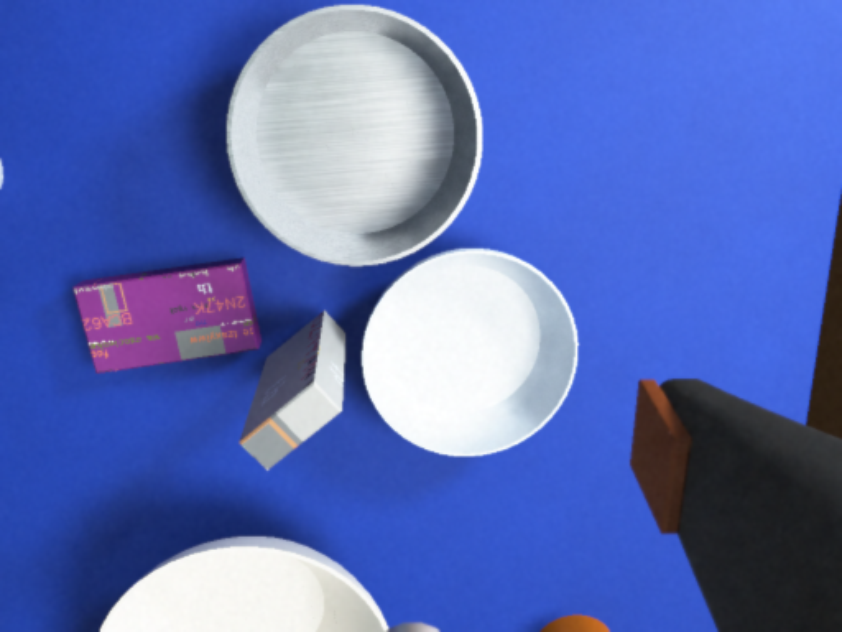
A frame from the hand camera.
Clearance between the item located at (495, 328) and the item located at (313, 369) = 0.8 cm
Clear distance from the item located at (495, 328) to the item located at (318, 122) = 1.0 cm
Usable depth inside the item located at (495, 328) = 2.4 cm
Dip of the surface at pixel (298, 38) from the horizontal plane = 79°
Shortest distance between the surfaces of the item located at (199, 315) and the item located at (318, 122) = 2.8 cm
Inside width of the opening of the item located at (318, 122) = 9.8 cm
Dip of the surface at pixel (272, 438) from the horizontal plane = 0°
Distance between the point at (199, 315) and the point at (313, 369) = 8.4 cm
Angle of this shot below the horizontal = 73°
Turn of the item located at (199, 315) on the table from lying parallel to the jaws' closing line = 7°
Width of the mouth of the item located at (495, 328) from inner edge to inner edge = 9.6 cm
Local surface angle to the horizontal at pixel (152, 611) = 52°
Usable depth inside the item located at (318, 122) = 3.5 cm
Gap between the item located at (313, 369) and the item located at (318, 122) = 3.2 cm
